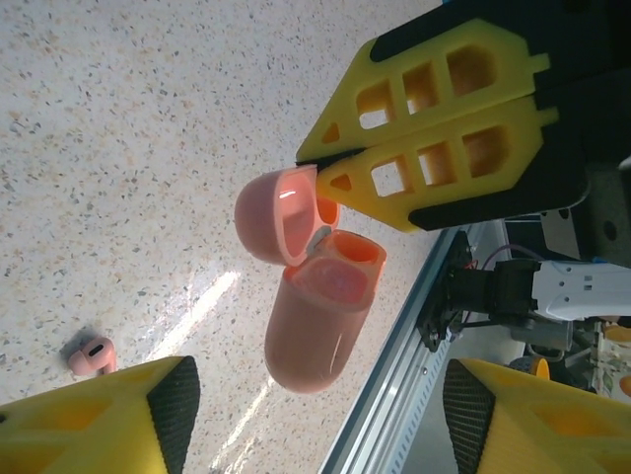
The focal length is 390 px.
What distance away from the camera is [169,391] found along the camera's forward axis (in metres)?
0.080

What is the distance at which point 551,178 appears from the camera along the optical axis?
0.272ft

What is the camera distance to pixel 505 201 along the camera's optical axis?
0.088m

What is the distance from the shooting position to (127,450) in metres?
0.063

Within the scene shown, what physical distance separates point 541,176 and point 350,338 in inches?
2.19

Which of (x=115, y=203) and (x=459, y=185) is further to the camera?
(x=115, y=203)

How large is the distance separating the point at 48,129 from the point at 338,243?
176 mm

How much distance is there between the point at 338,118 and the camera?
103 millimetres

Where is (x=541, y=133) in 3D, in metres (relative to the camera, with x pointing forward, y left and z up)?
(0.083, -0.049, 0.022)

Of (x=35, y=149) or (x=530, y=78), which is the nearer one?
(x=530, y=78)

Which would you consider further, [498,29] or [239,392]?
[239,392]

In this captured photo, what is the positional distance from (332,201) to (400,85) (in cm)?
3.7

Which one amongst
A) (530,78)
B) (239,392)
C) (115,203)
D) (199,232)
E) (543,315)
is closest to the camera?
(530,78)

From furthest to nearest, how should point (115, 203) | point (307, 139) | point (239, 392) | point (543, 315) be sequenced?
point (543, 315) → point (239, 392) → point (115, 203) → point (307, 139)

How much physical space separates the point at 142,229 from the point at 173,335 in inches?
2.78

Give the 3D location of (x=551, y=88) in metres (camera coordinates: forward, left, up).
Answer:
(0.080, -0.050, 0.031)

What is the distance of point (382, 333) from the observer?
1.465 feet

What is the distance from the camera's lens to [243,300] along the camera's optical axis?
28.9 cm

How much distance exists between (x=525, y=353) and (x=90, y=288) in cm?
105.0

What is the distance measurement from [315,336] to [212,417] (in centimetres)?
22.6

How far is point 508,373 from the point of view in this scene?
78 millimetres

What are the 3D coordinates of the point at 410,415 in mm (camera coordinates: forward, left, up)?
(510, -127, -239)

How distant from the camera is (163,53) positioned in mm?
236
